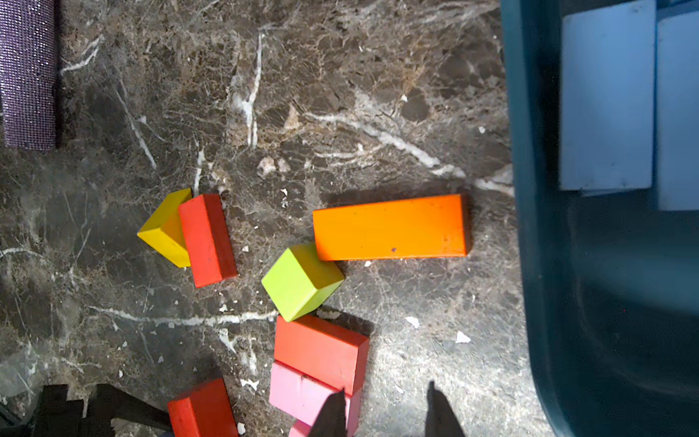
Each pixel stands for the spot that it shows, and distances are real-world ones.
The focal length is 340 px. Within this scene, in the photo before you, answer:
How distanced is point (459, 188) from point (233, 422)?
23.8cm

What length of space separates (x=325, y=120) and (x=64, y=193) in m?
0.33

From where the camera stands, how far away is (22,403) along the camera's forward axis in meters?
0.48

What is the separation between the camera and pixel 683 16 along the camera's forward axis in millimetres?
101

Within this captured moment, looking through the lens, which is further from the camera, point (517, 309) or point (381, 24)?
point (381, 24)

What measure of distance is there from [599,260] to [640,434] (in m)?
0.06

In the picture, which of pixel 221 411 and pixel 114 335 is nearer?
pixel 221 411

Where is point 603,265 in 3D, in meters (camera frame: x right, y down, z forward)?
(0.113, 0.019, 0.140)

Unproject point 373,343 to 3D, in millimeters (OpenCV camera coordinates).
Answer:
(16, 71, 206)

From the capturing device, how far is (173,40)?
0.28 metres

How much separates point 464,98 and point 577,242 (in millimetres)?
85

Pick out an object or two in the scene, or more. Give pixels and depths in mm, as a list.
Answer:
- dark teal tray [544, 270]: 101 mm

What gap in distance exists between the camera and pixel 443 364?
18.4 centimetres

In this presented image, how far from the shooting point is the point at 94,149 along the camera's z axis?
13.76 inches

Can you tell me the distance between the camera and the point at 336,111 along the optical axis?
8.21 inches

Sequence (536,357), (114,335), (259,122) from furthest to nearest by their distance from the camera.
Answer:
1. (114,335)
2. (259,122)
3. (536,357)

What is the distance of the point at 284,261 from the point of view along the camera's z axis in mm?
199

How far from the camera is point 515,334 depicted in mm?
164
